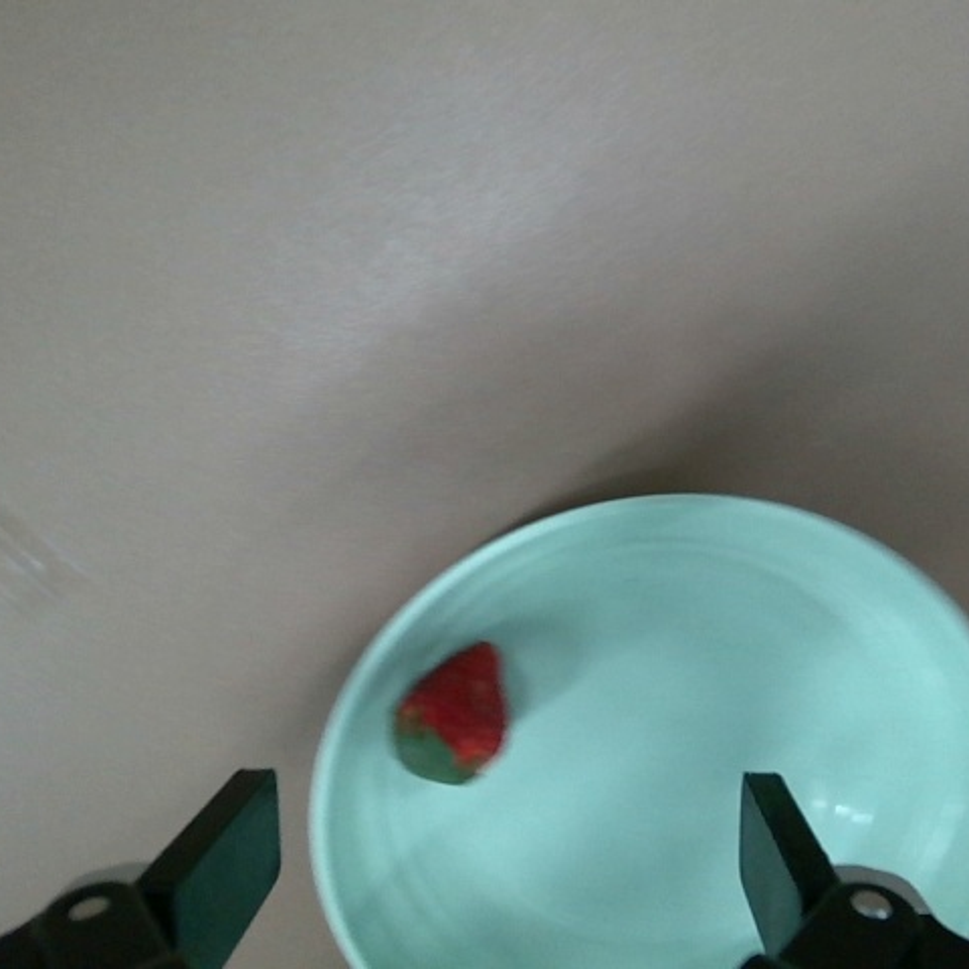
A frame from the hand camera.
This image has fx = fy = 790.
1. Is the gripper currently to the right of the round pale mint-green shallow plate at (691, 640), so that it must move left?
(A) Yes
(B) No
B
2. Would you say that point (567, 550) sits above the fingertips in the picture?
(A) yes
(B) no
A
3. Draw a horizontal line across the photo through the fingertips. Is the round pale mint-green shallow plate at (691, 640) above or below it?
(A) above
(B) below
A
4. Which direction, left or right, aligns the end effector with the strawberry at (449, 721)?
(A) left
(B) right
A
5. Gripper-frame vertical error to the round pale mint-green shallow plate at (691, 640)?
up: 1.4 cm
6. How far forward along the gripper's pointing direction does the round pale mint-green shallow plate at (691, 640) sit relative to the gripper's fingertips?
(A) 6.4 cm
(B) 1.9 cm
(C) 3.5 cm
A
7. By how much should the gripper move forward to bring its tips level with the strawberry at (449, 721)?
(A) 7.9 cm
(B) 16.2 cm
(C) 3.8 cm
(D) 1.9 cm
C
